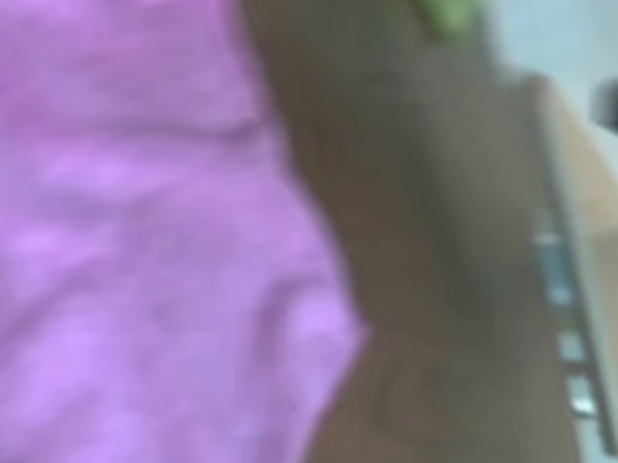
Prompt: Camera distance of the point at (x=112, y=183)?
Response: Maybe 0.279 metres.

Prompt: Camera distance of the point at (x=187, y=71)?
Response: Maybe 0.340 metres.

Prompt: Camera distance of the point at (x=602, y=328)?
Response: Maybe 1.153 metres.

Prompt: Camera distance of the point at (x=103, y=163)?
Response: Maybe 0.276 metres.

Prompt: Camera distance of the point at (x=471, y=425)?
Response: Maybe 0.581 metres.

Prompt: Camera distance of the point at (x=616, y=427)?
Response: Maybe 1.114 metres.

